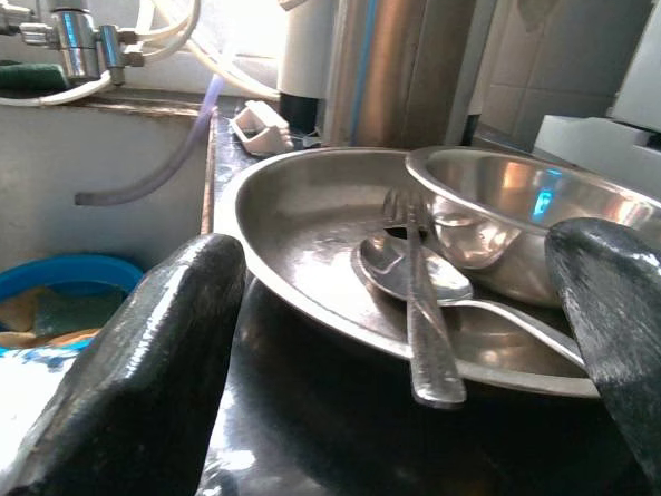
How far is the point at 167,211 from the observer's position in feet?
1.616

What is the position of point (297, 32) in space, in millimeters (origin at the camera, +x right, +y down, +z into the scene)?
(-27, -176, 363)

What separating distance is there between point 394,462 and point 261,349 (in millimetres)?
52

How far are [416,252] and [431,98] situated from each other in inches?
6.56

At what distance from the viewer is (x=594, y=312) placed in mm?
82

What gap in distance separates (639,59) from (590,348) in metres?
0.441

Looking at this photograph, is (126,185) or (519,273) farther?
(126,185)

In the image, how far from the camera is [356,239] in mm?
211

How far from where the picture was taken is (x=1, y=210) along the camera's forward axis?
0.458m

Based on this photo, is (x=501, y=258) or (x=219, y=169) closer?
(x=501, y=258)

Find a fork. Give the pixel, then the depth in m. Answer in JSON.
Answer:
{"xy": [420, 317], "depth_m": 0.117}

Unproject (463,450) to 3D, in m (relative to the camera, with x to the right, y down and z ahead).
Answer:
(0.034, 0.052, 0.115)

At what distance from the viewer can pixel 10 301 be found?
44.6 cm

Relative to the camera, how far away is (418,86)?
297 mm

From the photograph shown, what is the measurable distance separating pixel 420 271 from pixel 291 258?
0.180ft

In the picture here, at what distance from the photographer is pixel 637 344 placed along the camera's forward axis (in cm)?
7.0

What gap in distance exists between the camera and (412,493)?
105mm

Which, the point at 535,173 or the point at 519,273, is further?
the point at 535,173

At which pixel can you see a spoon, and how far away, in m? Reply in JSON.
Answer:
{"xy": [447, 281], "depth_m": 0.168}
